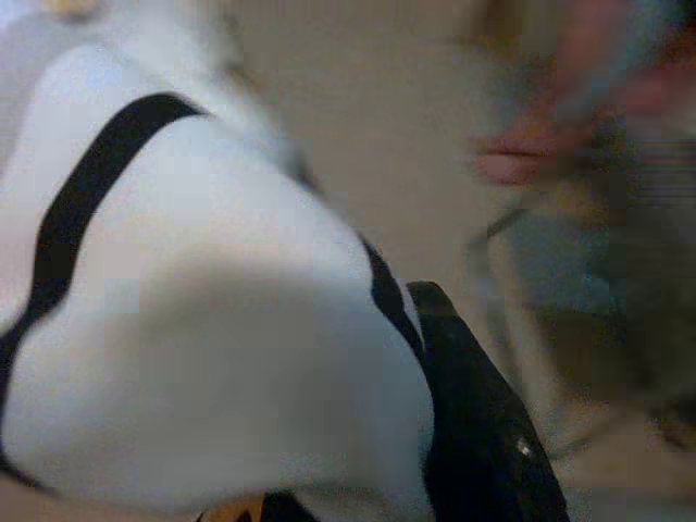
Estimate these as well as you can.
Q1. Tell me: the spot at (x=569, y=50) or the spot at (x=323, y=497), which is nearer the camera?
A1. spot at (x=323, y=497)

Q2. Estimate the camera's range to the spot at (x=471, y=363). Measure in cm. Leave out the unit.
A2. 6.5

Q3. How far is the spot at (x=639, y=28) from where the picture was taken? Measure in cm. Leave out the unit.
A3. 86.4

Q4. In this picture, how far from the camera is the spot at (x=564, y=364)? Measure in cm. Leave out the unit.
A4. 89.3

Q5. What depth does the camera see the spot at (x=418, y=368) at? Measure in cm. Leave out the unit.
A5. 6.0

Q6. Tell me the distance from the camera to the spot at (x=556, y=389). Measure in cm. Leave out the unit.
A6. 85.5

